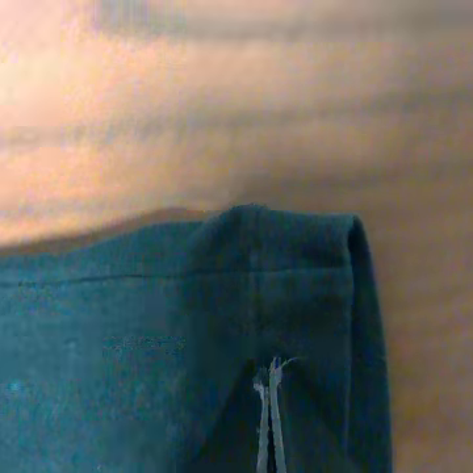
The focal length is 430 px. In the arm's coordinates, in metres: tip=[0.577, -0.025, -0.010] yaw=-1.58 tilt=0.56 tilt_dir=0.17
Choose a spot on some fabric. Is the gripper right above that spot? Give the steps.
Fabric: pixel (108, 356)
Where the gripper would land: (268, 386)
Gap right in the image ≈ -0.040 m
Gap up in the image ≈ 0.005 m
Image right, in the arm's axes = (cos(yaw), sin(yaw)) = (cos(-1.58), sin(-1.58)) = (-0.009, -1.000)
Image up, in the arm's axes = (-sin(yaw), cos(yaw)) = (1.000, -0.009)
Move = gap right × image right + gap up × image up = -0.040 × (-0.009, -1.000) + 0.005 × (1.000, -0.009) = (0.005, 0.040) m
Target = tip + move = (0.577, -0.025) + (0.005, 0.040) = (0.582, 0.015) m
Length of the move = √(0.005² + 0.040²) = 0.040 m
Lined up (within 0.02 m)? 0.040 ≥ 0.02, so no
